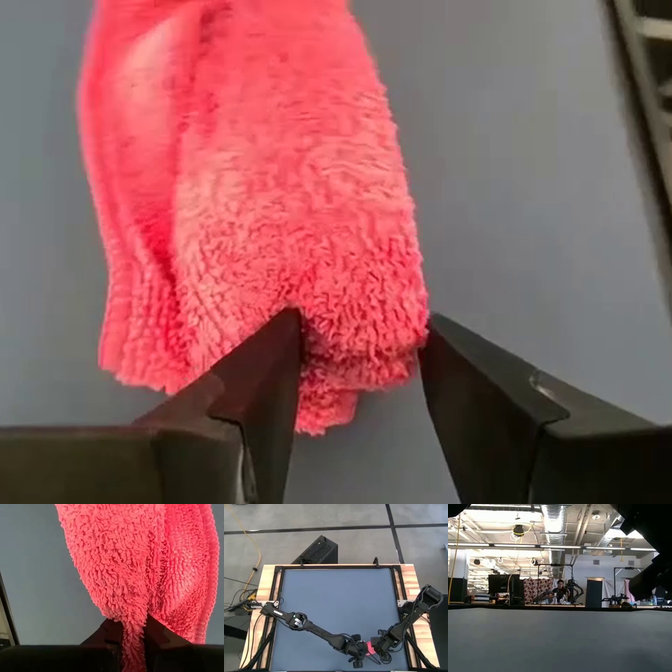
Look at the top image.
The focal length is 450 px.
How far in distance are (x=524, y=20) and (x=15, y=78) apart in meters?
0.18

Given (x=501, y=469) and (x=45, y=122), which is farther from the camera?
(x=45, y=122)

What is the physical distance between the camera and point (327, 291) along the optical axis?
0.337 ft

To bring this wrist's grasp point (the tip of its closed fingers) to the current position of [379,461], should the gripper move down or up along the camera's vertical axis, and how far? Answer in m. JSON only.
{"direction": "down", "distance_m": 0.034}

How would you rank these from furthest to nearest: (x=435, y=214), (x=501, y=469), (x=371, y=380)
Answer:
(x=435, y=214), (x=371, y=380), (x=501, y=469)

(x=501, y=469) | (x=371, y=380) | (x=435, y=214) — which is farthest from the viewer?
(x=435, y=214)

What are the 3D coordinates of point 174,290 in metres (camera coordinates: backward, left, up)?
(-0.117, 0.043, -0.010)

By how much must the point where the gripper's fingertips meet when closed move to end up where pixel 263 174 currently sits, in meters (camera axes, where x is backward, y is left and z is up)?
(-0.002, 0.023, 0.039)

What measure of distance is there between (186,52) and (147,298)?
71 millimetres

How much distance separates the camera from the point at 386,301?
0.10 m

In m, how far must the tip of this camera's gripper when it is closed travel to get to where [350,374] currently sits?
0.01

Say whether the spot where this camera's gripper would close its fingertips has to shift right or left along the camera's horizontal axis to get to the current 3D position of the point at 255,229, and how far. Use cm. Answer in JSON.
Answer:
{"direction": "left", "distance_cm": 2.5}

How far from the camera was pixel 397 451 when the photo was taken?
0.12 meters

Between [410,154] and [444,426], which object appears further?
[410,154]

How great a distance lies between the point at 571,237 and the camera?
15.1 cm

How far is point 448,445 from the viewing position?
0.09 meters

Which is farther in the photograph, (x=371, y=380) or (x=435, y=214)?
(x=435, y=214)

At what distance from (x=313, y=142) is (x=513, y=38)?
0.11 metres

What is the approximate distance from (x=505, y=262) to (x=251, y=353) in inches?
3.66

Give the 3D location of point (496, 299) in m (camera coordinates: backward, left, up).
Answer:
(-0.139, -0.048, -0.015)

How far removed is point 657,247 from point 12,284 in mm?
198

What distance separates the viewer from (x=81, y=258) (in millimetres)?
120

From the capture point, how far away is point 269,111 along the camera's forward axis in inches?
4.57

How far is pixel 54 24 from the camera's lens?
0.14 m

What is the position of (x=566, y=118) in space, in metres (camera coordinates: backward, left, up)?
(-0.167, -0.083, 0.048)

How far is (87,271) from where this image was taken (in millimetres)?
119

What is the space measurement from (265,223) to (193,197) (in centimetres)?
2.2
